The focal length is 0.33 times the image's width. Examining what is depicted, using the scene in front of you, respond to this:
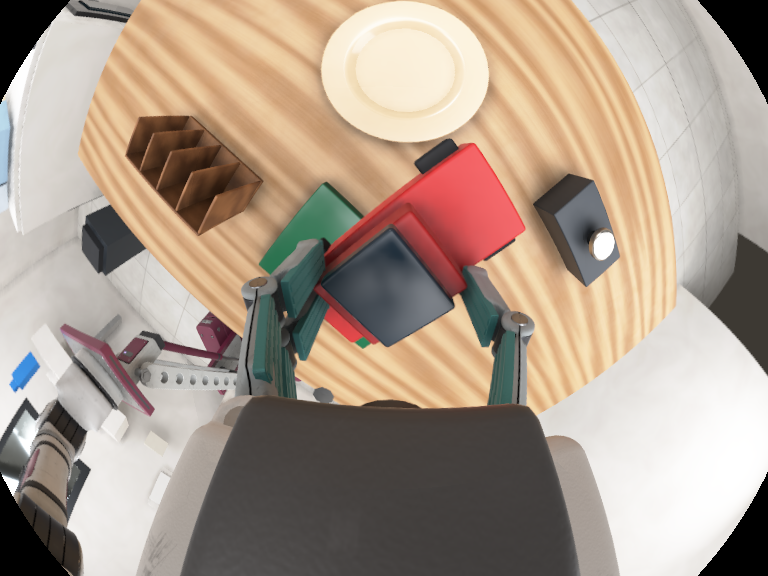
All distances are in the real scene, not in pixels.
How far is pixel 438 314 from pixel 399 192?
7.0cm

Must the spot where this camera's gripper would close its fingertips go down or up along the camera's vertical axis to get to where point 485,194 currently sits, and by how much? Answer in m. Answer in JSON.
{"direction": "up", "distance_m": 0.051}

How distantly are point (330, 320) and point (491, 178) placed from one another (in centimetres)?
13.3

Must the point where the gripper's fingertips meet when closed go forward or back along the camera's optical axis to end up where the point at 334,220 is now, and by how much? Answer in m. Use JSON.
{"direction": "forward", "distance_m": 0.182}

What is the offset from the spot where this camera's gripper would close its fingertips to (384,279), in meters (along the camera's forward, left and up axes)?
(-0.016, 0.005, 0.005)

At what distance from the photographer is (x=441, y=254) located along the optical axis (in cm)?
11.8

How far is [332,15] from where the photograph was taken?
0.617ft

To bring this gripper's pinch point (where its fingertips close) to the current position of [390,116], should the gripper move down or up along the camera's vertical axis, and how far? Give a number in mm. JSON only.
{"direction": "up", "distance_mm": 201}

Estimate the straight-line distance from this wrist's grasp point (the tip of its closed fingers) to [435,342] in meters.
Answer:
0.331

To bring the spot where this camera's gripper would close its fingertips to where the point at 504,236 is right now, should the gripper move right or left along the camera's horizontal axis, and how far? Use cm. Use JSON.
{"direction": "right", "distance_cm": 6.5}

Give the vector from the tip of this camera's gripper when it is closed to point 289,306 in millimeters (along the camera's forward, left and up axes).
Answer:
(-33, 43, -7)

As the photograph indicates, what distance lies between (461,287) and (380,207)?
63 millimetres

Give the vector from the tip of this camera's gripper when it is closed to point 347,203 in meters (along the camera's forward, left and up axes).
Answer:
(0.179, 0.051, 0.108)

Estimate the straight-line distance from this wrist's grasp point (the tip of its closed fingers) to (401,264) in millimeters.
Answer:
23

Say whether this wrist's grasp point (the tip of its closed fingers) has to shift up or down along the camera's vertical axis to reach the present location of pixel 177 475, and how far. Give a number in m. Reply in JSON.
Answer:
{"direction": "down", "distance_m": 0.032}

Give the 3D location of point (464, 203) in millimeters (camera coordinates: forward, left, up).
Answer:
(128, -43, 45)

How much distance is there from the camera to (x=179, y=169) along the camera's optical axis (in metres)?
0.222

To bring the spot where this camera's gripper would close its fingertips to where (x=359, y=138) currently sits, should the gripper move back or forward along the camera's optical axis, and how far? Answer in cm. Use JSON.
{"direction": "forward", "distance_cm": 14.8}

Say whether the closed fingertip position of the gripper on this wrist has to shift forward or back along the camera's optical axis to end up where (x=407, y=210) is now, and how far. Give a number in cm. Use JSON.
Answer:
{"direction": "back", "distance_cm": 2.1}

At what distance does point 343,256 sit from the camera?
0.134 metres
